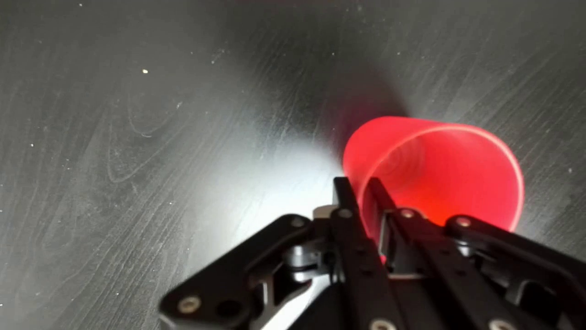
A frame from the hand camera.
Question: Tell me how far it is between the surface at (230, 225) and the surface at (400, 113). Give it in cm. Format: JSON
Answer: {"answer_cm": 13.9}

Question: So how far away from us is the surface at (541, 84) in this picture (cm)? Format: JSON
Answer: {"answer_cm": 21.9}

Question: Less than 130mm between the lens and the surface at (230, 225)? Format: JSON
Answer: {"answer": false}

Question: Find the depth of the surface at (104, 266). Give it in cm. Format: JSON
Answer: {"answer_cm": 24.5}

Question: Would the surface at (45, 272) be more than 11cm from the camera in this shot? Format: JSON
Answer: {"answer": true}

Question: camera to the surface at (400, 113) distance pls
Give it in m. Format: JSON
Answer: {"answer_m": 0.221}

